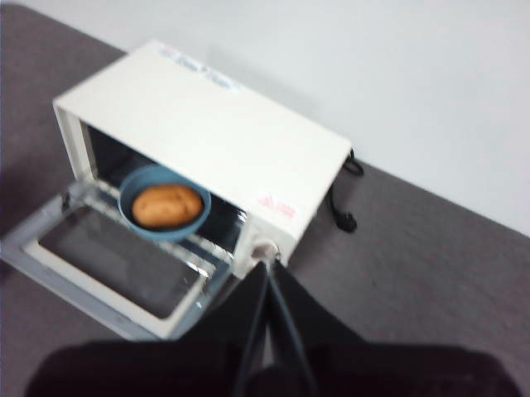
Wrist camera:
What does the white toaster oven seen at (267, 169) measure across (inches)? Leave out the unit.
14.4
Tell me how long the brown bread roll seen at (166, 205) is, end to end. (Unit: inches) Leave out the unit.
3.7
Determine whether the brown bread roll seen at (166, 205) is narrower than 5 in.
yes
